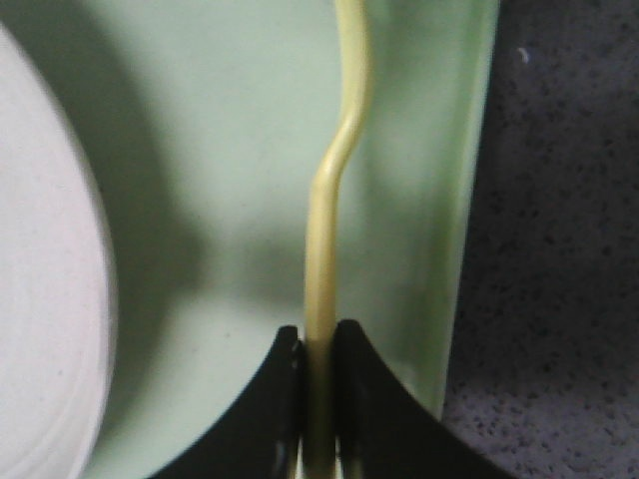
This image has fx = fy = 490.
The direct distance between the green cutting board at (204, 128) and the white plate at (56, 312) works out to 0.069 metres.
